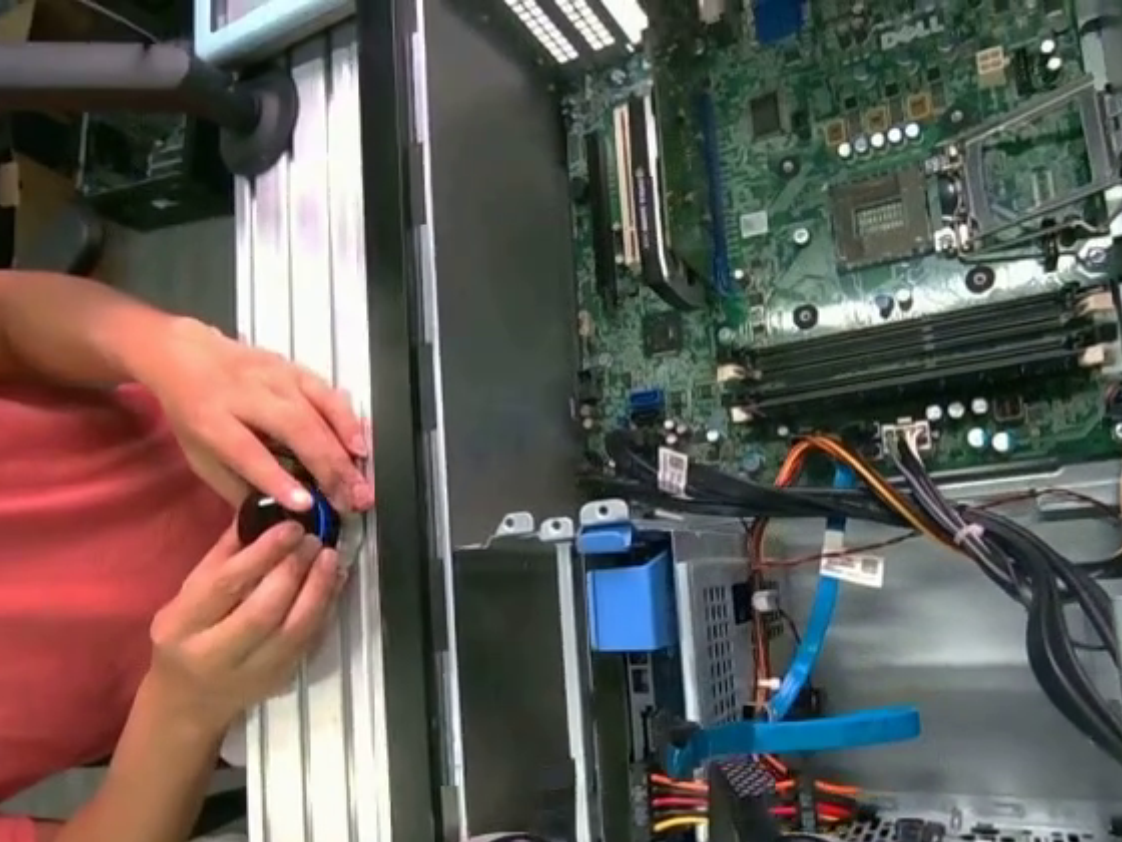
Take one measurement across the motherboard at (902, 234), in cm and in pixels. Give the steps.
Actual size ≈ 25.1 cm
Endpoints: (576, 242), (1109, 230)
Size in the image = √((1109 − 576)² + (242 − 230)²) = 533 px
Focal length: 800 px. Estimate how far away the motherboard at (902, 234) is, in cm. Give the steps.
Depth = focal length × actual size ÷ size in the image = 800 × 25.1 ÷ 533 = 37.7 cm
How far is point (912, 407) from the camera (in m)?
0.345
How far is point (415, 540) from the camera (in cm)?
27.5
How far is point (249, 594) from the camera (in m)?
0.470
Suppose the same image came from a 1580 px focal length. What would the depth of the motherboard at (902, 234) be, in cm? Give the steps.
Depth = focal length × actual size ÷ size in the image = 1580 × 25.1 ÷ 533 = 74.4 cm
